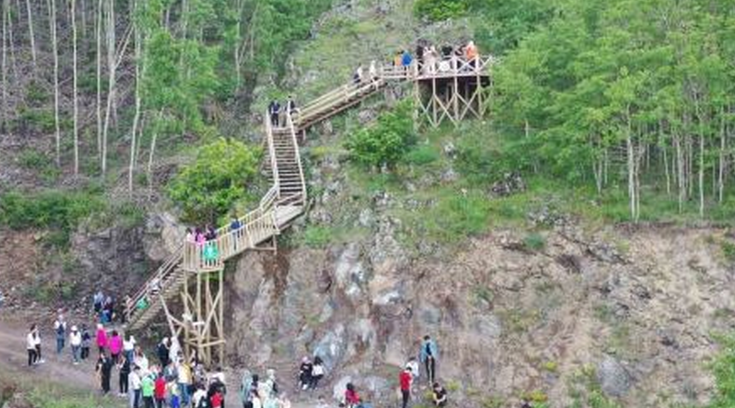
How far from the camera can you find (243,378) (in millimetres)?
30713

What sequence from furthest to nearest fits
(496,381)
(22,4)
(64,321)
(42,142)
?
(22,4)
(42,142)
(64,321)
(496,381)

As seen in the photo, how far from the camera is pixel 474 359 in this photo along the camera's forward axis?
1162 inches

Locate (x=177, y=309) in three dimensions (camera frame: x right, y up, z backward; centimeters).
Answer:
(-641, -356, -3534)

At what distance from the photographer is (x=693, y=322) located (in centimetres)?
2887

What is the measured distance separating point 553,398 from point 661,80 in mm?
10167

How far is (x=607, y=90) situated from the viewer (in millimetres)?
30606

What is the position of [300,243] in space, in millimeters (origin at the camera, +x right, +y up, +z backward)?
(-2117, -1259, -33296)

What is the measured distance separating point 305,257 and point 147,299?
19.1 feet

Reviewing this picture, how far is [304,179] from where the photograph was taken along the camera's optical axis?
1390 inches

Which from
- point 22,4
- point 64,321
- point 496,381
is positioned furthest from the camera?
point 22,4

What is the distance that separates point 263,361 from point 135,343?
4601 millimetres

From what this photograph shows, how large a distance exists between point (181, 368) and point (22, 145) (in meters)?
21.8

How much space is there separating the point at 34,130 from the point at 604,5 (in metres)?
26.1

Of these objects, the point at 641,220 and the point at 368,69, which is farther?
the point at 368,69

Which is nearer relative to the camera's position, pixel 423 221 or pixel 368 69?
pixel 423 221

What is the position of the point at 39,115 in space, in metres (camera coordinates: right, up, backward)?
(-14.86, 4.01, -47.21)

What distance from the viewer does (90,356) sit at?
33.5 metres

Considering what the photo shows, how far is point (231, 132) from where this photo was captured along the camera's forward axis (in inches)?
1731

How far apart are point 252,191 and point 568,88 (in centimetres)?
1124

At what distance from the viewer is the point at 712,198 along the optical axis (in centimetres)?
3228

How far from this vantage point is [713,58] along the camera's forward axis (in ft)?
97.7
